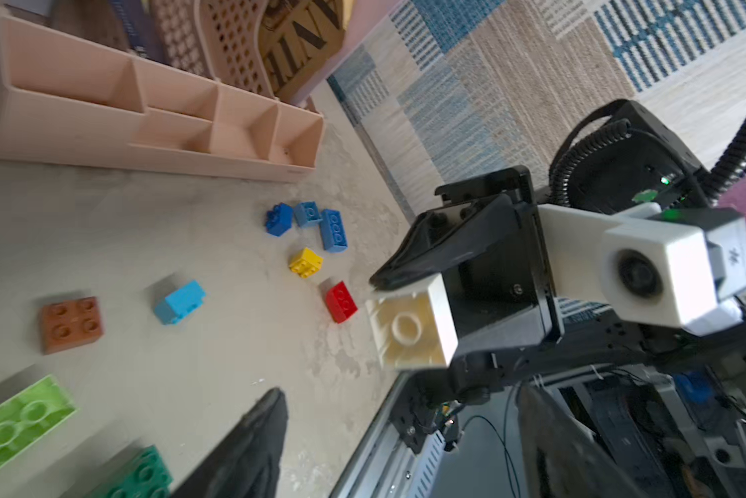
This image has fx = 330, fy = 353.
(1) If the arm must grab whichever item is horizontally nearer the left edge of the image, which does it take, the yellow brick seen at x=308, y=262 or the green brick seen at x=19, y=421?
Solution: the green brick
(2) Spin the picture half a turn in its own plane. Which side of the green brick seen at x=19, y=421 is the blue brick seen at x=331, y=227 on then, left or right?
Solution: left
